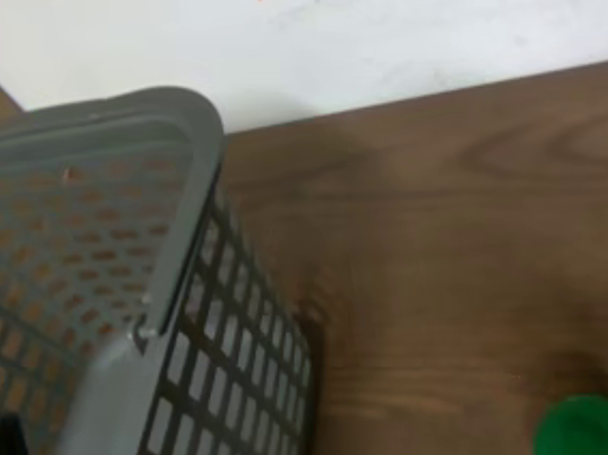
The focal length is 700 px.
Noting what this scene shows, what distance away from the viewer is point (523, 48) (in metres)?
0.670

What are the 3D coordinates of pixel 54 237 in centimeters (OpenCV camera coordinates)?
(-19.5, 0.7, 56.5)

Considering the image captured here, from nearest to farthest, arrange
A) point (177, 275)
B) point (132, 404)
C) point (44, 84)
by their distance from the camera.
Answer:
point (132, 404)
point (177, 275)
point (44, 84)

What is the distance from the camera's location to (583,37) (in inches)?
25.60

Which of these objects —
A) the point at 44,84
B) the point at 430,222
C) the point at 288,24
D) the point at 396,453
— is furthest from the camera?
the point at 44,84

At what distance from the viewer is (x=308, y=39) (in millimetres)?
704

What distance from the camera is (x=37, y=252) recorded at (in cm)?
58.2

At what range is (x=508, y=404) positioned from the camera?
521mm

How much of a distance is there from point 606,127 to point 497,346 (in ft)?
0.778

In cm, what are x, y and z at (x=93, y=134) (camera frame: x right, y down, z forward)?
(-13.4, -6.0, 45.7)

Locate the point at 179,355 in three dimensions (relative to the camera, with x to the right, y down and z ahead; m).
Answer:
(-0.063, 0.065, 0.363)

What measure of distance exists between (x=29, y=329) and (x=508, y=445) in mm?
402

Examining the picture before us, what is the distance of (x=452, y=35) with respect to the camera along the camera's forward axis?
26.44 inches

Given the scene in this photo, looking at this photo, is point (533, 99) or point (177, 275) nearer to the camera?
point (177, 275)

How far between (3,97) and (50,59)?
3.40 inches

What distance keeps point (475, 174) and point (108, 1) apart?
402 mm

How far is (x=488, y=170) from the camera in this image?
0.650 m

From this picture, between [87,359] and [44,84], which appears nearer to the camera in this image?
[87,359]

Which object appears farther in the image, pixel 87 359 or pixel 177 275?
pixel 87 359

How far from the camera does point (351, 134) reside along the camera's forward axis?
0.750m

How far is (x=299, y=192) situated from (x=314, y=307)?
0.144 m

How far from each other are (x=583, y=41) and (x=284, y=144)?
331 mm

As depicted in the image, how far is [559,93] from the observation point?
2.188ft
